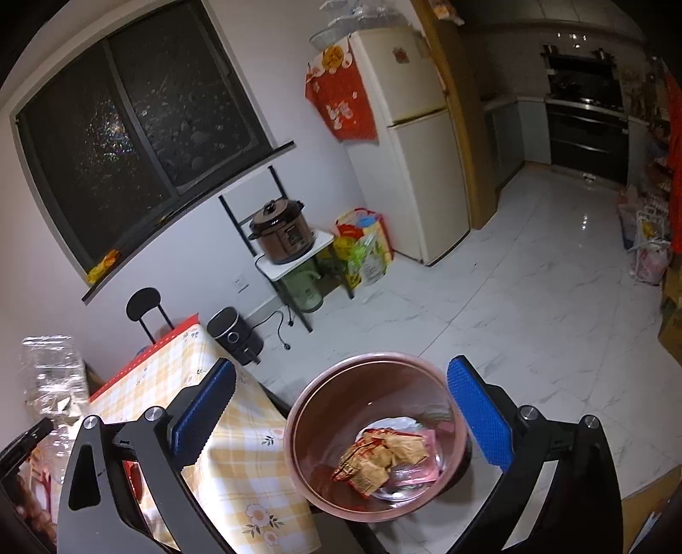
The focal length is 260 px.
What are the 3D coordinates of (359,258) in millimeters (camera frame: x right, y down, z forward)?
(114, -145, 1498)

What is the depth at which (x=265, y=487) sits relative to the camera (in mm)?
288

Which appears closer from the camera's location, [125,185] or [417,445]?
[417,445]

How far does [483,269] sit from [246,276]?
56.09 inches

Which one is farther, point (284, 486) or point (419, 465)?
point (419, 465)

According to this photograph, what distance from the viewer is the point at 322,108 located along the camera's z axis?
1.29 metres

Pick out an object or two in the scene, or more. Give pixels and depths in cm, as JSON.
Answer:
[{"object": "brown round trash bin", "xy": [299, 460], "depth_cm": 31.1}, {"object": "brown rice cooker", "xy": [281, 230], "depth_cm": 116.4}, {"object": "black appliance", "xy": [232, 337], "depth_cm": 135.9}, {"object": "fridge", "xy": [422, 141], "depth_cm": 112.4}]

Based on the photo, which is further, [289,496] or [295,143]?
[295,143]

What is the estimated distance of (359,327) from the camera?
139.4 centimetres

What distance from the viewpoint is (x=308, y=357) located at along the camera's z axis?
135.8cm

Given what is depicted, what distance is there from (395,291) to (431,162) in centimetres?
75.0

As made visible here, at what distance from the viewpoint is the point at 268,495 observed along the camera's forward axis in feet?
0.91

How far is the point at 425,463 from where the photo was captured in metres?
0.36

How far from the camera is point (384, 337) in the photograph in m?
1.28

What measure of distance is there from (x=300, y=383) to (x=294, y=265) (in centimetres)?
59.3

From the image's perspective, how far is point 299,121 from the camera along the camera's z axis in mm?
1359

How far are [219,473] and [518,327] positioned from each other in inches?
49.04

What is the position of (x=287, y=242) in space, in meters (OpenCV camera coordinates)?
(-0.248, -0.191, 1.206)
